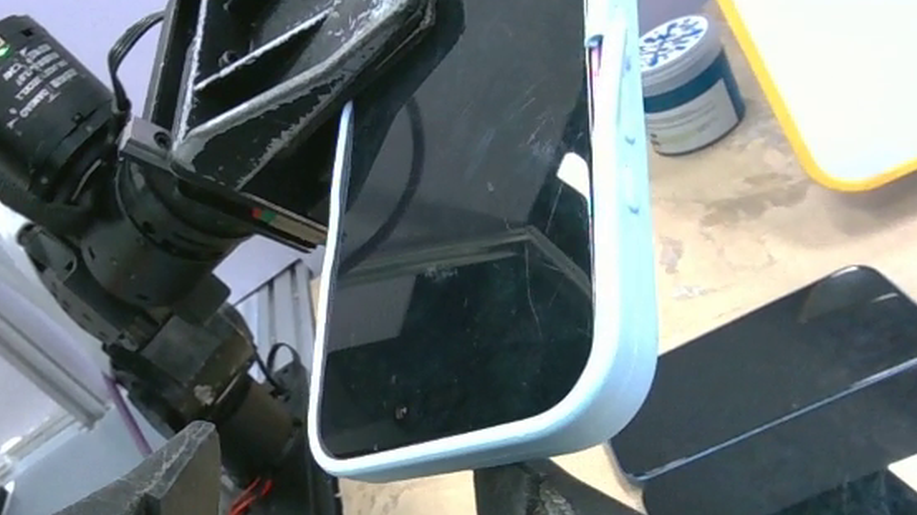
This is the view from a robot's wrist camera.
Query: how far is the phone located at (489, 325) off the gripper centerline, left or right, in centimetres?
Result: 2.3 cm to the right
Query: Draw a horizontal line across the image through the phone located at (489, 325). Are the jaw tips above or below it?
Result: below
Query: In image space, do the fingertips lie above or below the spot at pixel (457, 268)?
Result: below
